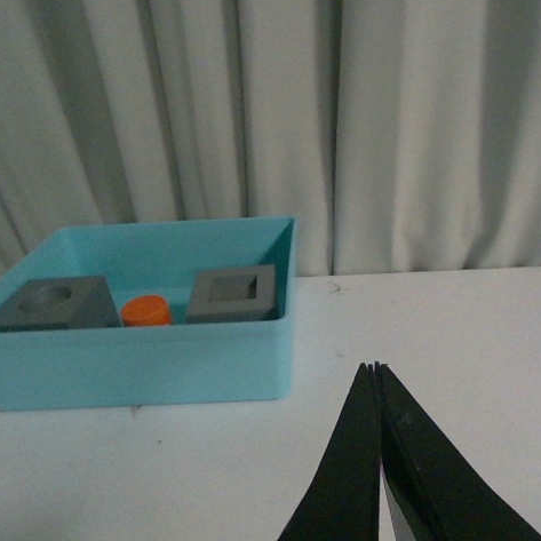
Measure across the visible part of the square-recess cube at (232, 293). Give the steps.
Physical size ≈ 8.7 cm
Endpoints: (191, 295), (274, 292)
Size in pixels = √((274 - 191)² + (295 - 292)²) = 83 px
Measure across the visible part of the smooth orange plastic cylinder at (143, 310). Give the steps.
Physical size ≈ 4.7 cm
Endpoints: (121, 312), (168, 309)
Size in pixels = √((168 - 121)² + (312 - 309)²) = 47 px
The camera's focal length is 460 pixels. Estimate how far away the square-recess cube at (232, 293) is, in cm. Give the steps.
Distance = focal length · physical size / size in pixels = 460 · 8.7 / 83 = 48.2 cm
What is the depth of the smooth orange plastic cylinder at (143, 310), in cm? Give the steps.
Distance = focal length · physical size / size in pixels = 460 · 4.7 / 47 = 46.0 cm
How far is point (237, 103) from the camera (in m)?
0.540
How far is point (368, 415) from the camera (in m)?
0.080
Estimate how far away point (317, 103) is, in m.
0.539
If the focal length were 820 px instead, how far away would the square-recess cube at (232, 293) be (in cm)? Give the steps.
Distance = focal length · physical size / size in pixels = 820 · 8.7 / 83 = 86.0 cm
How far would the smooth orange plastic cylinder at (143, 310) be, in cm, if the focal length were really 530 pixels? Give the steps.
Distance = focal length · physical size / size in pixels = 530 · 4.7 / 47 = 53.0 cm
